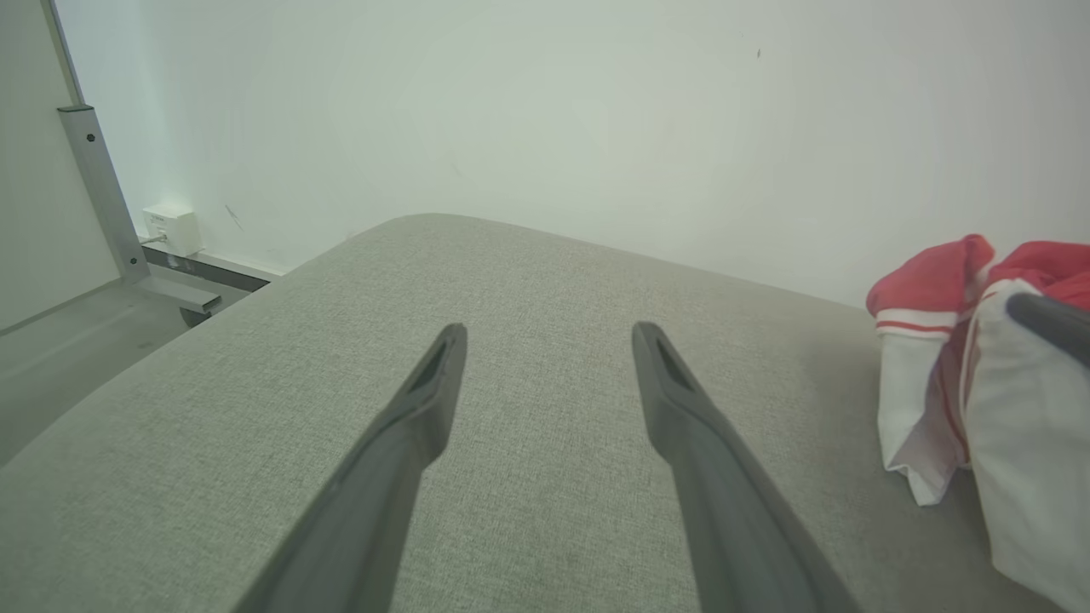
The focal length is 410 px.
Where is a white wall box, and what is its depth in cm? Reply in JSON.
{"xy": [169, 228], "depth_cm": 78.8}
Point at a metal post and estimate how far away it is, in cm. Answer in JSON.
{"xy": [105, 196], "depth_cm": 65.7}
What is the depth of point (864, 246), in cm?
59.9
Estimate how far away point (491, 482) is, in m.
0.21
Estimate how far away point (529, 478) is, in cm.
21.8
